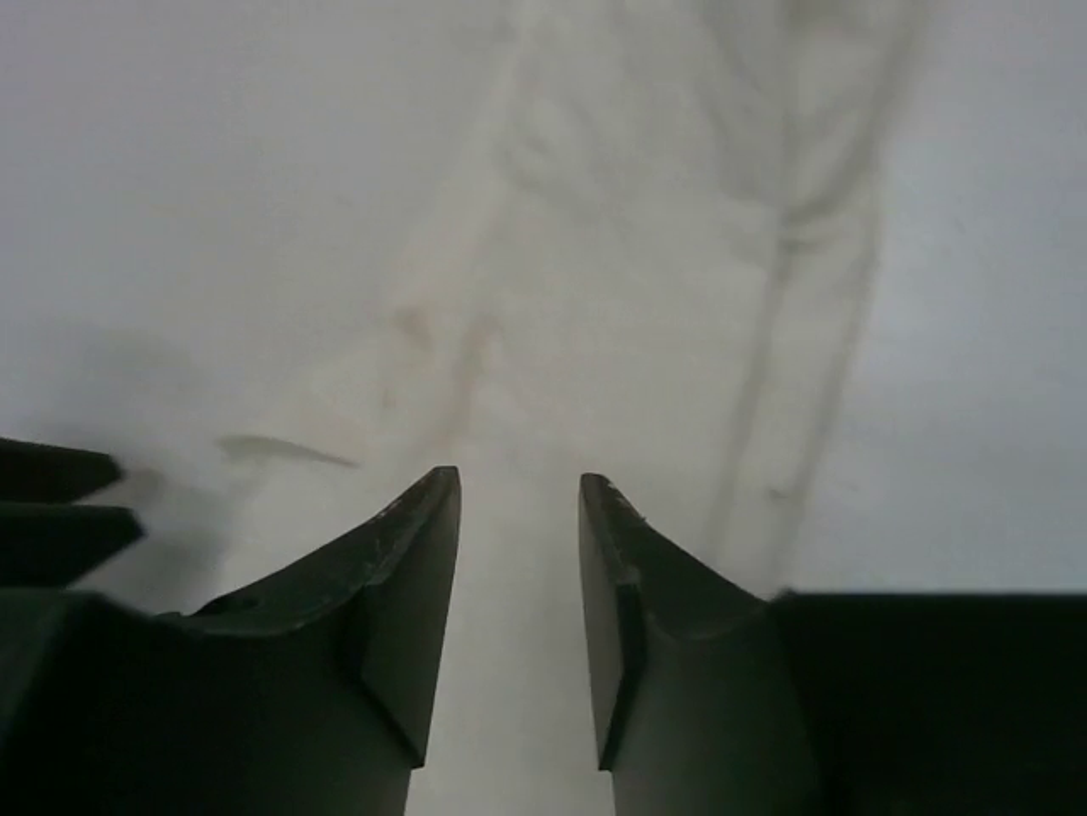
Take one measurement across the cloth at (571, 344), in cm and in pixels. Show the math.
Real size ≈ 19.1 cm
Edge pixels: (414, 236), (802, 503)
Apparent size = √((802 - 414)² + (503 - 236)²) = 471 px
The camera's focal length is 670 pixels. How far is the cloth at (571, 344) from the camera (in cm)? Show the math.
Depth = focal length × real size / apparent size = 670 × 19.1 / 471 = 27.2 cm
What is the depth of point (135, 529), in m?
0.280
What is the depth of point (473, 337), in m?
0.279
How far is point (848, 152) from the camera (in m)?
0.234
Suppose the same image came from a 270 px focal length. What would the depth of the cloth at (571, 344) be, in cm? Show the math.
Depth = focal length × real size / apparent size = 270 × 19.1 / 471 = 10.9 cm
